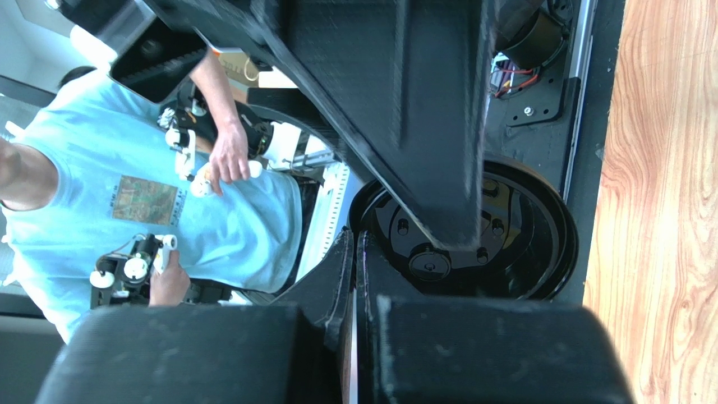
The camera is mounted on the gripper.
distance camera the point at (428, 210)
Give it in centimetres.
10.4 centimetres

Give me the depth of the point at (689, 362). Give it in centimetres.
27.5 centimetres

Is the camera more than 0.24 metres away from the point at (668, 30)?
Yes

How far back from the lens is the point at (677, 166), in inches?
12.4 inches

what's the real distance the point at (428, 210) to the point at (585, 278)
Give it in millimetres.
329 millimetres

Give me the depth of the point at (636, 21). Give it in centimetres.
38.1 centimetres

